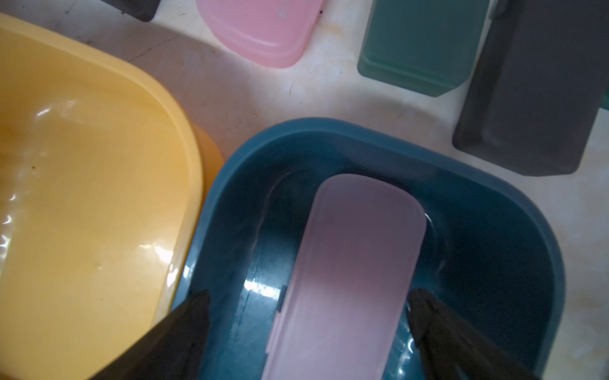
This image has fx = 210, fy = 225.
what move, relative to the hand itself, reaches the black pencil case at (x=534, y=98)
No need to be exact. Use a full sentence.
The end effector reaches the black pencil case at (x=534, y=98) with its fingertips after moving 145 mm right, 74 mm up and 89 mm forward.

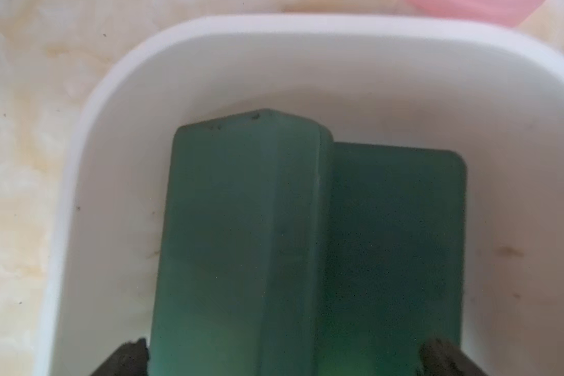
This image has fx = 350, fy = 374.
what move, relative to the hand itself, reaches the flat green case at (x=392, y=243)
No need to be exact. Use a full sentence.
The end effector reaches the flat green case at (x=392, y=243) with its fingertips after moving 35 mm right, 11 mm up and 39 mm forward.

